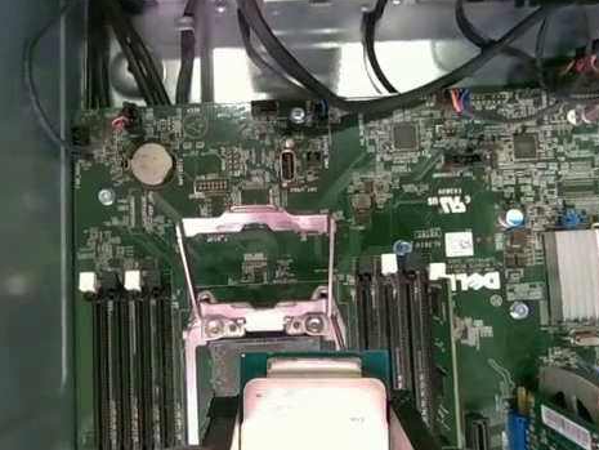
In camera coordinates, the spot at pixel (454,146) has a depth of 9.8 inches.
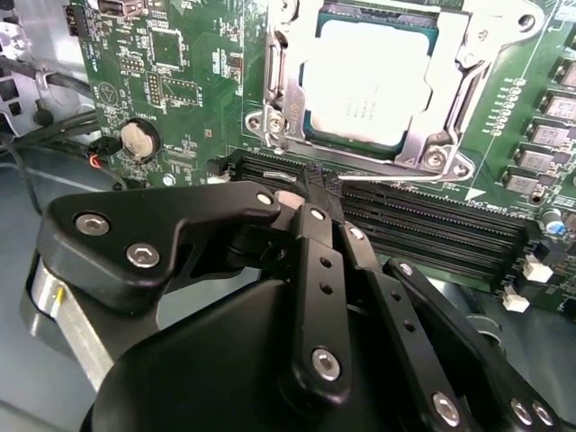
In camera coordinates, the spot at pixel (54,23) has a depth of 7.5 inches.
